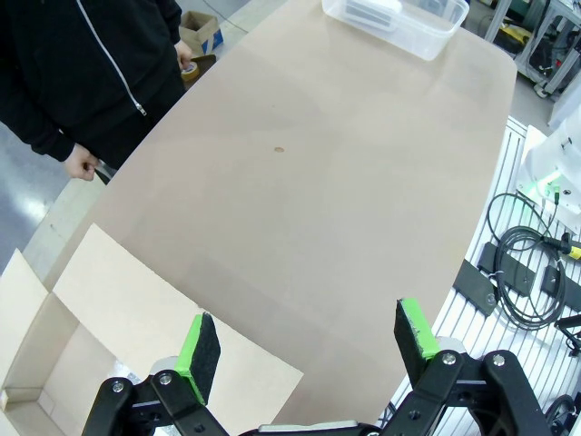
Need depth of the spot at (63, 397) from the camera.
roughly 411 millimetres
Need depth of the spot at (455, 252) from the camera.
roughly 481 millimetres
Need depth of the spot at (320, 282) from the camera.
roughly 476 millimetres
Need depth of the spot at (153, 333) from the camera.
roughly 353 millimetres
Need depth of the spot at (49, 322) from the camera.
roughly 390 millimetres
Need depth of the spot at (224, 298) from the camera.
roughly 473 millimetres
